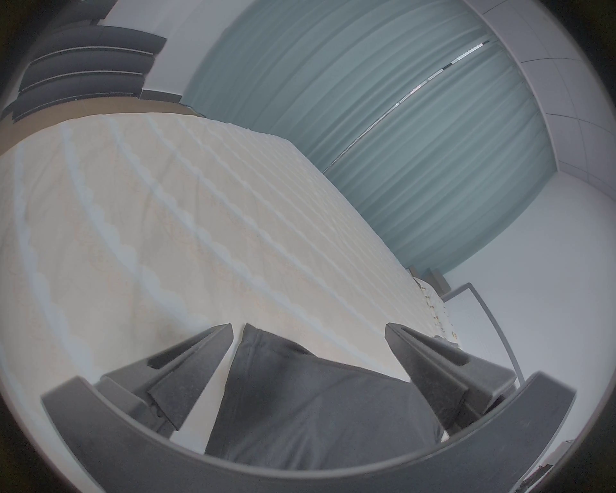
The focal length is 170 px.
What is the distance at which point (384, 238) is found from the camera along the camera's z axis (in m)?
1.462

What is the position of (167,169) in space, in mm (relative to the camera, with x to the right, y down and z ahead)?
(-184, -101, 168)

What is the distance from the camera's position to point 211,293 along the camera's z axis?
0.441ft

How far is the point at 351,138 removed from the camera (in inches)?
43.56

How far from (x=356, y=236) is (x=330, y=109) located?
105.7 centimetres

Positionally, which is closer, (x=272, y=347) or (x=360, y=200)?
(x=272, y=347)

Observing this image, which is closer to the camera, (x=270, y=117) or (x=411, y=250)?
(x=270, y=117)

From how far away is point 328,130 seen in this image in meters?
1.105

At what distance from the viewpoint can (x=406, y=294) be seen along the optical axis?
2.376ft

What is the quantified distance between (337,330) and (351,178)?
126.1cm

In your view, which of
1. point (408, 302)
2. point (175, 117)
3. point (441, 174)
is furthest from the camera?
point (441, 174)

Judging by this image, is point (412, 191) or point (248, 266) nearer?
point (248, 266)

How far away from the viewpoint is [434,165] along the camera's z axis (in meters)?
1.062

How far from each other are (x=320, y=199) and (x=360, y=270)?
0.291m

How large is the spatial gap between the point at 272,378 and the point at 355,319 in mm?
194

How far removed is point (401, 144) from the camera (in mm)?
1051

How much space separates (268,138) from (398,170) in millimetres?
1043

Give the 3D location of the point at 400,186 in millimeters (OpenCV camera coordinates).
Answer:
(767, -490, 1212)

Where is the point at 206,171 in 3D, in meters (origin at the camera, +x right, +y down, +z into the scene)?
(-0.159, -0.118, 0.225)

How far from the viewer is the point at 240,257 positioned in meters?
0.184

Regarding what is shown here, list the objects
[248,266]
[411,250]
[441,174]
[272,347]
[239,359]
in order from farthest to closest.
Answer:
[411,250]
[441,174]
[248,266]
[272,347]
[239,359]

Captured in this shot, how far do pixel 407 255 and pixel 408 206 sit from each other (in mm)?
525

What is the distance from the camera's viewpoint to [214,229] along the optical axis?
0.588ft
